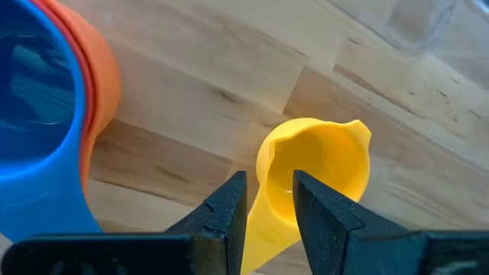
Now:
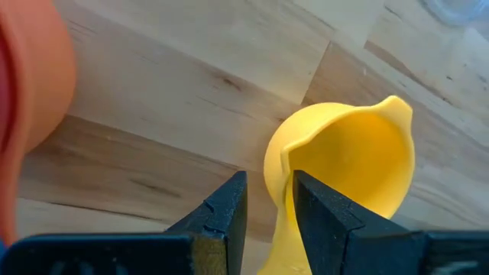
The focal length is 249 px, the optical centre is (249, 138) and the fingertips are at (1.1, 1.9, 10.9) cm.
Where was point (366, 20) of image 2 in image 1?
[333, 49]
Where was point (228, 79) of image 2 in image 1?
[224, 93]
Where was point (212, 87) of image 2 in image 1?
[213, 100]
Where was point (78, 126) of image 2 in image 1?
[120, 126]
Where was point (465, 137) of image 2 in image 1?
[431, 143]
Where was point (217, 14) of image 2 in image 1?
[216, 48]
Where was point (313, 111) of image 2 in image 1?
[294, 123]
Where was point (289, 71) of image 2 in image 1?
[271, 88]
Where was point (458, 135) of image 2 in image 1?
[423, 141]
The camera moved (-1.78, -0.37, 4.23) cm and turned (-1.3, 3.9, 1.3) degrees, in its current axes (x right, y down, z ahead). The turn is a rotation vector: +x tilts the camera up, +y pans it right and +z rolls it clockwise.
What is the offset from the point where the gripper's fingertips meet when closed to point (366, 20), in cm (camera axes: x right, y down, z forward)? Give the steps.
Same point in image 1: (333, 49)
Lens distortion: small
Corrected for the turn = (333, 49) rotated by (1.3, -3.9, -1.3) degrees = (313, 43)
Parallax in x = 313 - 366 = -53 px
Pixels from centre = 313 - 249 = 64 px
Depth = (focal length * move right - pixels from centre * move ahead) / parallax = (249 * (-1.78) - 64 * 4.23) / (-53) = (-443.22 - 270.72) / (-53) = -713.94 / (-53) = 13.5 cm
Right of the camera = (x - centre x) * depth / focal length = (366 - 249) * 13.5 / 249 = 6.3 cm
Down from the camera = (y - centre y) * depth / focal length = (20 - 138) * 13.5 / 249 = -6.4 cm
Offset = (right, down, depth) - fingertips = (6.3, -6.4, 13.5) - (1.1, 1.9, 10.9) = (5.2, -8.3, 2.6) cm
Would the fingertips close on that exact spot? no
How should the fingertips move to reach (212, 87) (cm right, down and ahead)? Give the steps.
Same point in image 1: (213, 100)
Lens distortion: small
Corrected for the turn = (213, 100) rotated by (1.3, -3.9, -1.3) degrees = (194, 95)
Parallax in x = 194 - 212 = -18 px
Pixels from centre = 194 - 249 = -55 px
Depth = (focal length * move right - pixels from centre * move ahead) / parallax = (249 * (-1.78) - (-55) * 4.23) / (-18) = (-443.22 - (-232.65)) / (-18) = -210.57 / (-18) = 11.7 cm
Right of the camera = (x - centre x) * depth / focal length = (212 - 249) * 11.7 / 249 = -1.7 cm
Down from the camera = (y - centre y) * depth / focal length = (87 - 138) * 11.7 / 249 = -2.4 cm
Offset = (right, down, depth) - fingertips = (-1.7, -2.4, 11.7) - (1.1, 1.9, 10.9) = (-2.8, -4.3, 0.8) cm
Would the fingertips close on that exact spot? no
